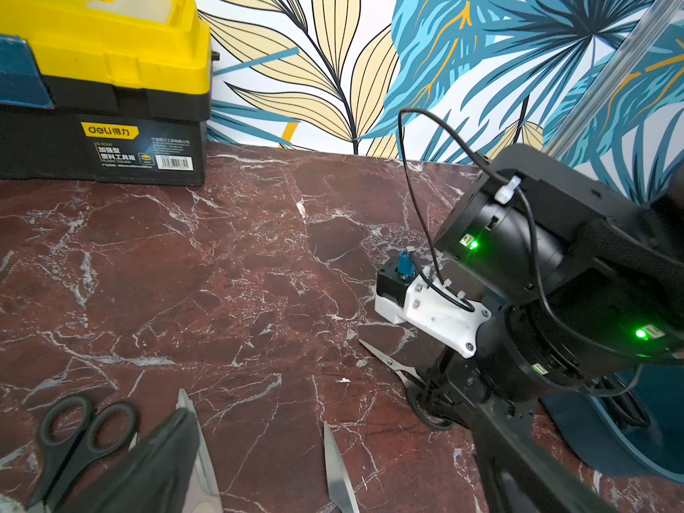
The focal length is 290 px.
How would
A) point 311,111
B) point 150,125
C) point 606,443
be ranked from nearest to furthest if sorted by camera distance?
point 606,443 < point 150,125 < point 311,111

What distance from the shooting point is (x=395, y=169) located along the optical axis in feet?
1.93

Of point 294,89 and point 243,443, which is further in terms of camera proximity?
point 294,89

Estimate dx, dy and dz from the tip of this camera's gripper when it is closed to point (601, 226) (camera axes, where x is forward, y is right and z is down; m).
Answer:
(0.039, 0.121, -0.063)

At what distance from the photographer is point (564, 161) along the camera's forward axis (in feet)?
2.46

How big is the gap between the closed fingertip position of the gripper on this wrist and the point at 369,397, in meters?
0.21

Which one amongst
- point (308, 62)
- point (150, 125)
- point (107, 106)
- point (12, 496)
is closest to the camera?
point (12, 496)

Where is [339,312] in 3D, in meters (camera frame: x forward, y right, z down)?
(0.338, -0.003, 0.062)

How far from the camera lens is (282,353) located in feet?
0.95

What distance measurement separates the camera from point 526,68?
0.60 metres

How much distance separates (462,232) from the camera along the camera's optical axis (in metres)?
0.16

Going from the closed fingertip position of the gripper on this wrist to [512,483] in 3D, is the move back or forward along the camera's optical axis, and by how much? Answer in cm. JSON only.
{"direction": "back", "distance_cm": 1.7}

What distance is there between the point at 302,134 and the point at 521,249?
49.3 cm

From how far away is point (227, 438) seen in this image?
9.21 inches

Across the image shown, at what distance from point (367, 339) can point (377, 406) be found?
0.07 m

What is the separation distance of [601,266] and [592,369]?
0.196ft

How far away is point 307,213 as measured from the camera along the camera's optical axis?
43.4cm

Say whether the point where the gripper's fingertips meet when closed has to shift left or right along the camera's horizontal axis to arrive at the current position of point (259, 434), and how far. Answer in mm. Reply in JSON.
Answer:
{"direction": "left", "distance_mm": 68}

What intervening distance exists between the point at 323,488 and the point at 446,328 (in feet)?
0.51

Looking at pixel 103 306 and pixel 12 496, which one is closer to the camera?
pixel 12 496

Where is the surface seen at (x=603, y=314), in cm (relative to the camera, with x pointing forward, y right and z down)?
(15.0, 13.3, 2.8)

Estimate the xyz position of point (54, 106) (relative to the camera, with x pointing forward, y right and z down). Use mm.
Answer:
(282, -293, -143)

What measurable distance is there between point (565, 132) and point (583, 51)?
17.1 centimetres

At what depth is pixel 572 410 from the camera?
29.2 cm

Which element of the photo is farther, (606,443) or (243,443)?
(606,443)

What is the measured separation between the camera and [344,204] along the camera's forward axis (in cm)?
47.1

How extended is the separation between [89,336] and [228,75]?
0.40 m
